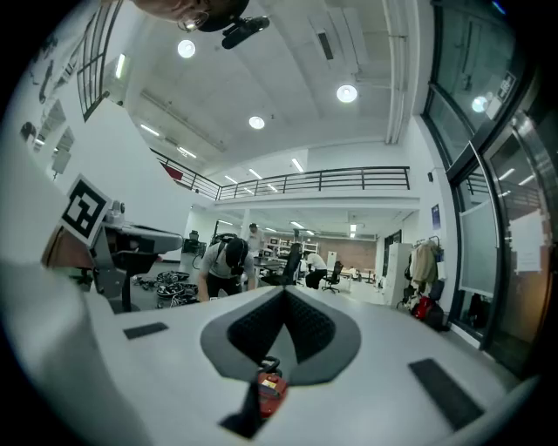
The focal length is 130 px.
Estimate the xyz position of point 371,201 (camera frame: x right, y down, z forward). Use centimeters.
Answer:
(233.5, -50.0, 307.1)

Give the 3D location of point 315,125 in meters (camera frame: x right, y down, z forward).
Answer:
(1.265, -3.760, 4.479)

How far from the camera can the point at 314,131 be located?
4500 millimetres

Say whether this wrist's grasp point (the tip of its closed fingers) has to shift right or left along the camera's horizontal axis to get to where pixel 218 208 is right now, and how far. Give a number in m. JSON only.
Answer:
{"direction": "left", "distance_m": 3.297}

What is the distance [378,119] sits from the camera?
3.21 meters

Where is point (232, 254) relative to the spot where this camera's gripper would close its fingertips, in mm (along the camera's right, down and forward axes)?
(-348, 186, 761)

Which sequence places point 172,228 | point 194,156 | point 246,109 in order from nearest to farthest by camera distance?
point 172,228 < point 246,109 < point 194,156

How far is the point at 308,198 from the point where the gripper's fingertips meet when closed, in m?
3.99

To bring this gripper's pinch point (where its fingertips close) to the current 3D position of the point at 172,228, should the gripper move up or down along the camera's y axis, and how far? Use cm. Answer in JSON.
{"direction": "down", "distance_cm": 21.0}

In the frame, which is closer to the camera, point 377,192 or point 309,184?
point 377,192

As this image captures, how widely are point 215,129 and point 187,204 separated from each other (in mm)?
4490

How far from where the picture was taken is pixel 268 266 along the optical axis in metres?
2.33

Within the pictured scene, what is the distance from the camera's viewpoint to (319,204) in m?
3.79

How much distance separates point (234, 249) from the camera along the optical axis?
0.88 metres

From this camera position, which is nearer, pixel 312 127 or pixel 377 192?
pixel 377 192

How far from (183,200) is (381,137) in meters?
7.16

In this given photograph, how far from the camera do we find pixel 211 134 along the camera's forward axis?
6033 millimetres

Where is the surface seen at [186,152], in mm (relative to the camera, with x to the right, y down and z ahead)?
(-6747, -4719, 7330)

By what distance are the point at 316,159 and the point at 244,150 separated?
4211mm

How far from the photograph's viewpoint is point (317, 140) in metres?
4.43

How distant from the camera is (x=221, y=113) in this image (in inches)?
187.17

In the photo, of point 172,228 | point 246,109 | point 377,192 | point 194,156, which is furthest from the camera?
point 194,156

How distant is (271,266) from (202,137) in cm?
804.3

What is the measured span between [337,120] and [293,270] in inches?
209.62

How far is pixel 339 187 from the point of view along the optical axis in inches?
151.05

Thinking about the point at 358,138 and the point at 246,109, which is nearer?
the point at 358,138

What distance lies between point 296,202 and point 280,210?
81.3 centimetres
